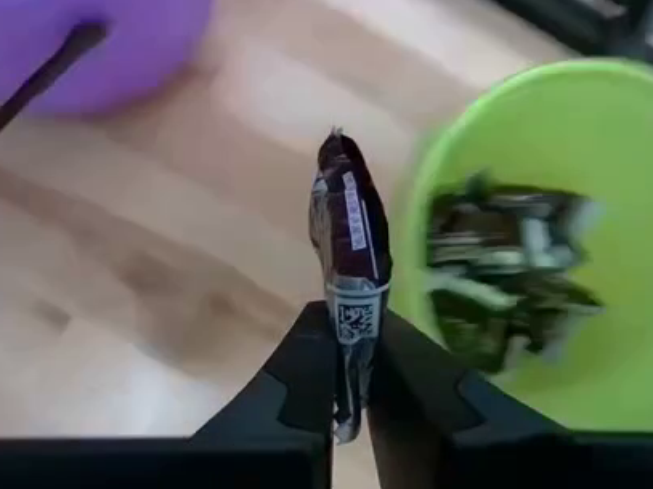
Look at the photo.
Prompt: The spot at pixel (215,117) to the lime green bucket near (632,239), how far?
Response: Roughly 8.6 in

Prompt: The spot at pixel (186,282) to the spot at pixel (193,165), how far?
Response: Roughly 2.5 in

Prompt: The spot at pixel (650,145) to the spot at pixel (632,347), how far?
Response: Roughly 3.6 in

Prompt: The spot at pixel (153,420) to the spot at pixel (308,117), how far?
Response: Roughly 7.0 in

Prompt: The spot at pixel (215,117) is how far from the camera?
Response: Roughly 11.1 in

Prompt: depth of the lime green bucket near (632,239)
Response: Roughly 10.0 in

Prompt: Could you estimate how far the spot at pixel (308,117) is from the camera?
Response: Roughly 11.4 in

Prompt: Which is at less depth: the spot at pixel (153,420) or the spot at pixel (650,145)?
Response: The spot at pixel (650,145)

